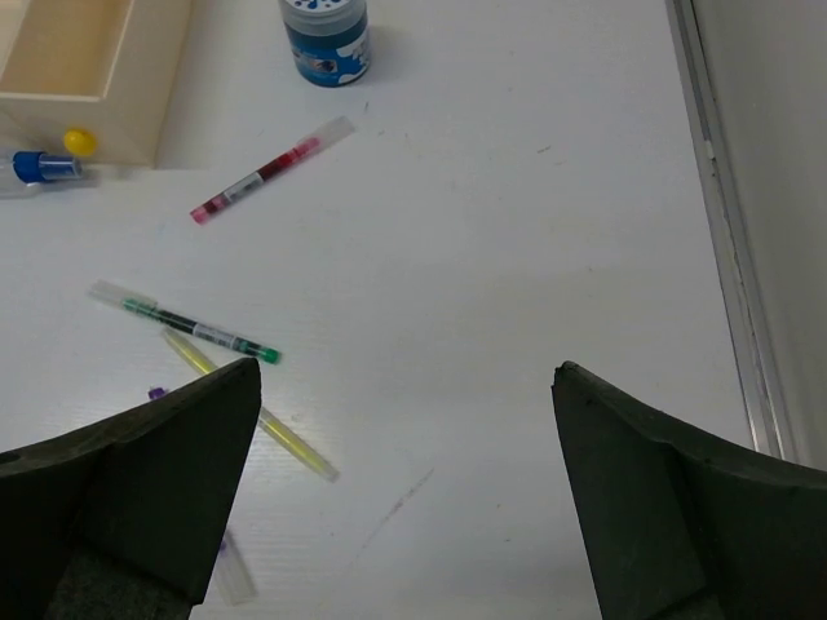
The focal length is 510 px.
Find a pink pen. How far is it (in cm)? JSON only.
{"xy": [337, 129], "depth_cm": 40.6}
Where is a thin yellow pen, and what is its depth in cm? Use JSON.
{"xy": [190, 354], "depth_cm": 34.2}
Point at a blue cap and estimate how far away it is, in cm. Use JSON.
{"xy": [35, 167], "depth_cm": 36.2}
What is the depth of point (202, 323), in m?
0.351
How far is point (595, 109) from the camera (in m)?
0.420
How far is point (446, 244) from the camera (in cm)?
37.6
